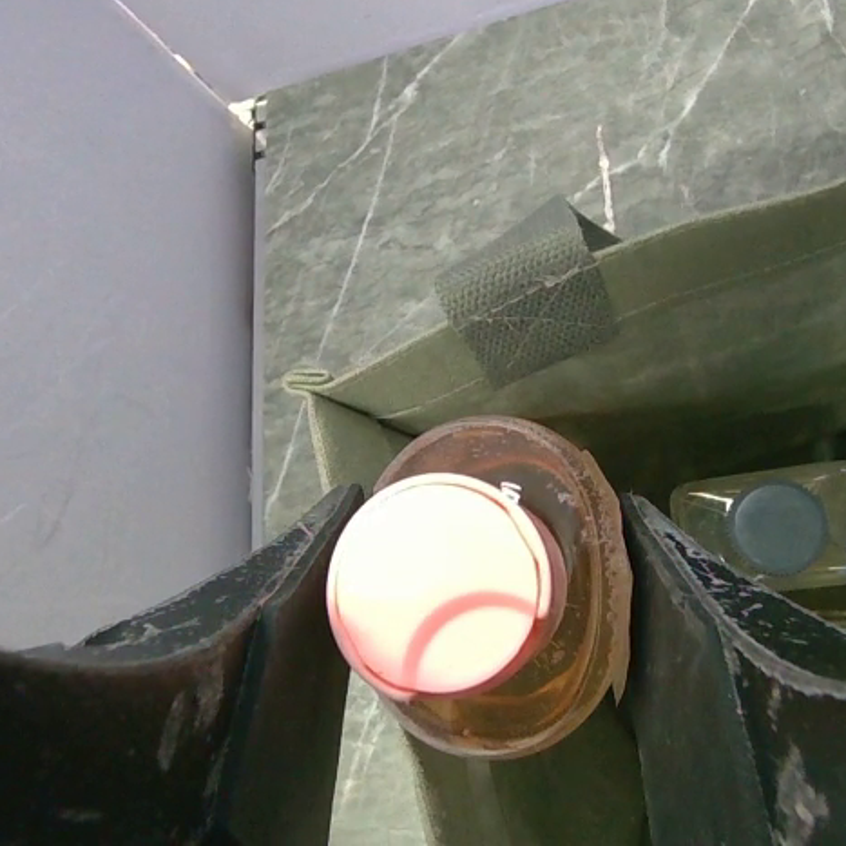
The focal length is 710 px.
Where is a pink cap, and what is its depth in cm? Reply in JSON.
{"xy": [441, 569], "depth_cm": 9.7}
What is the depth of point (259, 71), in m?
0.594
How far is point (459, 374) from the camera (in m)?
0.190
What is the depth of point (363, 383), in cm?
18.5
